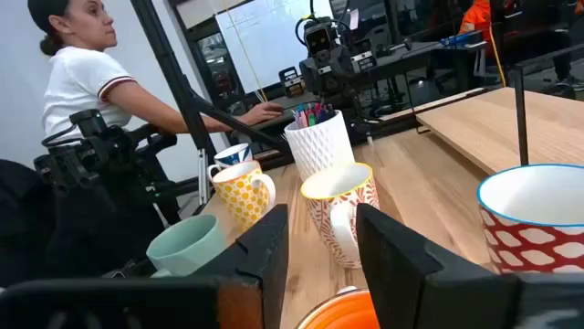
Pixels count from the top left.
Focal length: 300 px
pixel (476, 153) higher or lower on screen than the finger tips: Higher.
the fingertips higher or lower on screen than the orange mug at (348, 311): Higher.
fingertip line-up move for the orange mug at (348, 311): Right 2 cm, then down 9 cm.
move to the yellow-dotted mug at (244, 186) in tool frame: Left 10 cm, then down 14 cm, then forward 33 cm.
